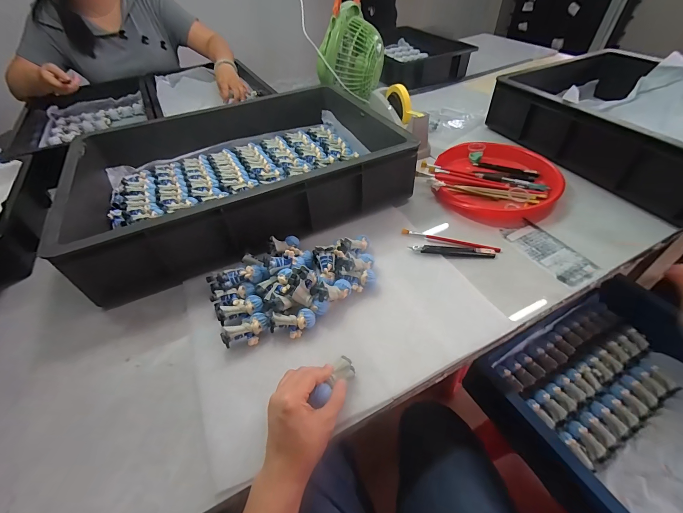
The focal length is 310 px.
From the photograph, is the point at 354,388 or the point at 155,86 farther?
the point at 155,86

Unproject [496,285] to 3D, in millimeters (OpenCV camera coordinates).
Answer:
(239, 45, 473)

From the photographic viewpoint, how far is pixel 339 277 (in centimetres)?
47.2

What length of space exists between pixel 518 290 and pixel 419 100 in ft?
2.824

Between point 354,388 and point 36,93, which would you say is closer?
point 354,388

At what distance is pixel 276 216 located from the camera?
1.680ft

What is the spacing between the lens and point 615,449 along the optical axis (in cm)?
50.7

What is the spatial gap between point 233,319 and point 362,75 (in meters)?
0.733

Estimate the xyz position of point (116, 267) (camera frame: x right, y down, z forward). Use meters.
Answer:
(-0.333, 0.016, 0.456)

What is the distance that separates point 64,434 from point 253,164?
544 millimetres

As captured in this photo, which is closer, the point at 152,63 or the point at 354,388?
the point at 354,388

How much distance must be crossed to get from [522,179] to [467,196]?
0.420 ft

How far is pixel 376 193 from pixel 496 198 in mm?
238

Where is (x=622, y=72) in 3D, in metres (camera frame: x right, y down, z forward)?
(0.777, -0.507, 0.848)

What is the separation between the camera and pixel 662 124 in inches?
26.97

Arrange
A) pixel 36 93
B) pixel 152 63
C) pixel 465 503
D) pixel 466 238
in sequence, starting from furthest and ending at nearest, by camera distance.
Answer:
pixel 152 63 > pixel 36 93 > pixel 466 238 > pixel 465 503

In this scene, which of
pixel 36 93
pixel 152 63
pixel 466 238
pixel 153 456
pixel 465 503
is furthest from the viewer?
pixel 152 63

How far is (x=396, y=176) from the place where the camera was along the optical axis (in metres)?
0.585

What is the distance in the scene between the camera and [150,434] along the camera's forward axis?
355 millimetres

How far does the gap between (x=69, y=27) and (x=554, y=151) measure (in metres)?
1.407

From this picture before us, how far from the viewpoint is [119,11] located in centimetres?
95.9

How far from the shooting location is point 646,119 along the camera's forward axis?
720 millimetres

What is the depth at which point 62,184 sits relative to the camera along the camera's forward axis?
0.516 m
